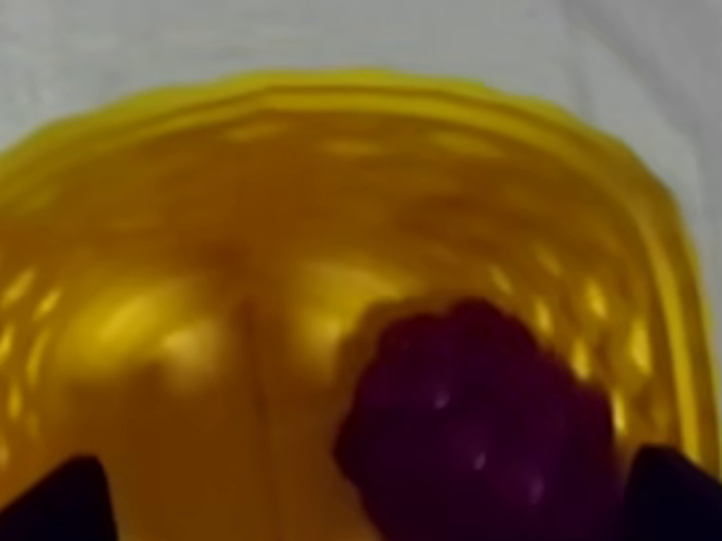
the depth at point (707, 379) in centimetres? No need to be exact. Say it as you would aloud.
nineteen centimetres
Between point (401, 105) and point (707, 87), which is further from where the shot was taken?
point (707, 87)
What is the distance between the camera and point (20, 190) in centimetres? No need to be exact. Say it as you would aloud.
seventeen centimetres
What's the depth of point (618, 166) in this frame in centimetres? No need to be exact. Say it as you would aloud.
nineteen centimetres
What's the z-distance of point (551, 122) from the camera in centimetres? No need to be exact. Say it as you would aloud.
nineteen centimetres
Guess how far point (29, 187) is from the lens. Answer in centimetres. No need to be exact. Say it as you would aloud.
eighteen centimetres
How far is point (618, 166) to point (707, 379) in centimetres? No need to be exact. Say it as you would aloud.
six centimetres
